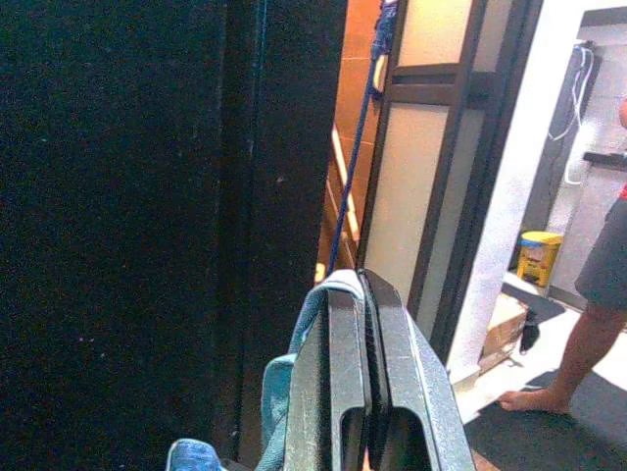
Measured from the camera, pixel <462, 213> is 1028 millimetres away.
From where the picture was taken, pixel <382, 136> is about 1162 millimetres away.
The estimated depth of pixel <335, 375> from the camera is 71 millimetres.
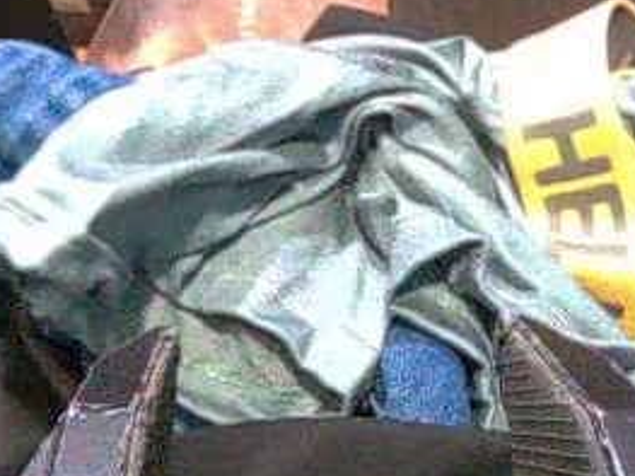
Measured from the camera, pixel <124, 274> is 261 millimetres away.
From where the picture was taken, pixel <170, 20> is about 1128 millimetres away.
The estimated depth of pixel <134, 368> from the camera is 98 millimetres.
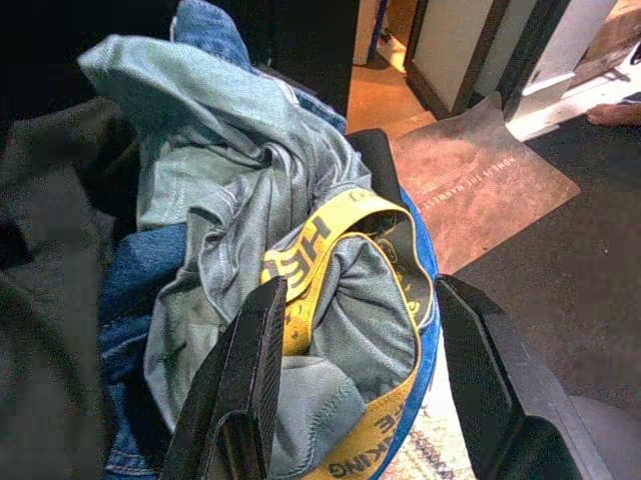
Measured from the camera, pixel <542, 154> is 1003 millimetres away.
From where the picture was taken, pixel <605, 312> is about 775 millimetres away.
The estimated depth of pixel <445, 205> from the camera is 910 millimetres.
